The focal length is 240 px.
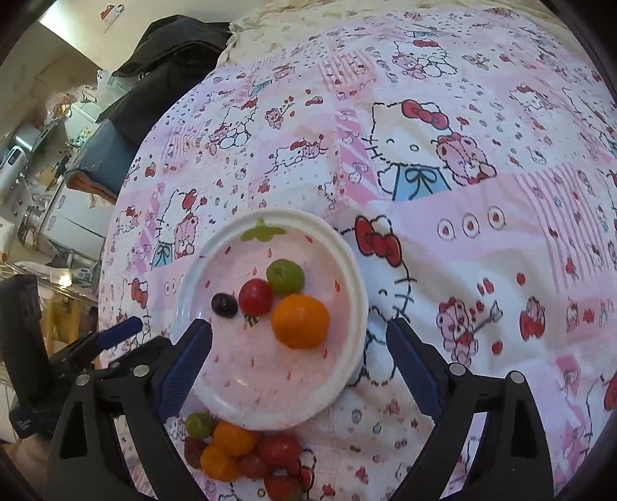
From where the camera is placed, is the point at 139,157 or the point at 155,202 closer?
the point at 155,202

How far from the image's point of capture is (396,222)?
0.165m

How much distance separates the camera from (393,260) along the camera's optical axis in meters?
0.169

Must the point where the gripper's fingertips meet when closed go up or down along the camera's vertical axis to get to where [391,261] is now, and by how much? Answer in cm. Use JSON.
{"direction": "up", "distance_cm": 3.3}

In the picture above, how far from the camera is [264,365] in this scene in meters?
0.197

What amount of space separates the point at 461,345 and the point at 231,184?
0.971 feet

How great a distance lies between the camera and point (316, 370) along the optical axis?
0.171 meters

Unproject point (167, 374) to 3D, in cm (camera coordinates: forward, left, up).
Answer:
(6.7, 4.6, -4.2)

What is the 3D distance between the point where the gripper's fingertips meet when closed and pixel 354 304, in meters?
0.051

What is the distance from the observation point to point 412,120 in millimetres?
193

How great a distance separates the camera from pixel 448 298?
140 millimetres

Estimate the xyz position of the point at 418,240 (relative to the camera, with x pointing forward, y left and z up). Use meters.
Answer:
(0.157, -0.087, 0.012)

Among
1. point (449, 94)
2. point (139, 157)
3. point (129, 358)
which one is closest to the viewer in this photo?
point (129, 358)

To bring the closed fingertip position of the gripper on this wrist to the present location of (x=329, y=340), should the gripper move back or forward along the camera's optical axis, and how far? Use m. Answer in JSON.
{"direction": "forward", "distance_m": 0.047}

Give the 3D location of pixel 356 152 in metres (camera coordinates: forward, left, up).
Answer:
(0.209, -0.055, 0.100)

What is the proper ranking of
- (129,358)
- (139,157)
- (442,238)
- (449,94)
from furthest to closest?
(139,157) > (449,94) > (442,238) > (129,358)

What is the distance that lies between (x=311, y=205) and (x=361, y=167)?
5.8 cm

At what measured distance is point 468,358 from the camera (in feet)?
0.396

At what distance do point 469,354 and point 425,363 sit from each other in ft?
0.297

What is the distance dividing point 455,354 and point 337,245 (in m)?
0.122

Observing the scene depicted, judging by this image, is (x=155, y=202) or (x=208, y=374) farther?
(x=155, y=202)

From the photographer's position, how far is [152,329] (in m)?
0.274

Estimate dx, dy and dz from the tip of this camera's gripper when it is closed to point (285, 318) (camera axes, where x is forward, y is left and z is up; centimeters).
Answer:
(3.5, 1.0, -0.8)

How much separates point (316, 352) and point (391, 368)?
0.208ft

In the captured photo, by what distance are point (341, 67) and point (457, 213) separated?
299 millimetres

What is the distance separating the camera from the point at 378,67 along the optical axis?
0.242 m

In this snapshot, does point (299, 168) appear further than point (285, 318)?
Yes
